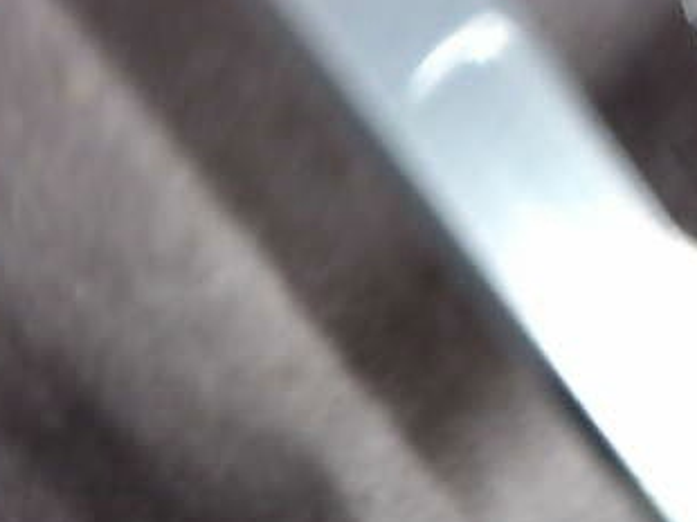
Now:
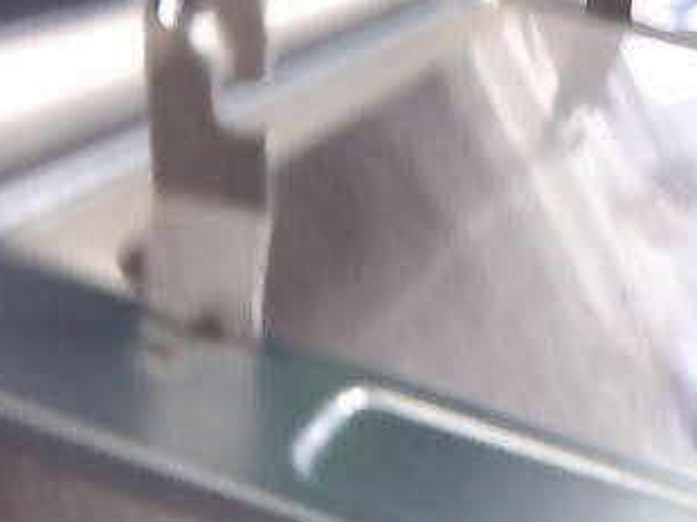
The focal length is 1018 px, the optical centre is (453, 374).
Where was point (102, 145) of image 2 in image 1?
out of view
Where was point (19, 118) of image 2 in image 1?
out of view
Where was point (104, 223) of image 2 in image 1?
out of view
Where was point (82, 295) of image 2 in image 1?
out of view
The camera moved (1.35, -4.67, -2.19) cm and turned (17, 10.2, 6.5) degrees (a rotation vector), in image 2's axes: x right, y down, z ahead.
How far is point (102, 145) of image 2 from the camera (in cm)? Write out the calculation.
In image 1: out of view, so can't triangulate
Depth ≈ 16.8 cm
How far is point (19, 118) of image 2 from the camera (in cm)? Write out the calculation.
In image 1: out of view, so can't triangulate
Depth ≈ 16.1 cm
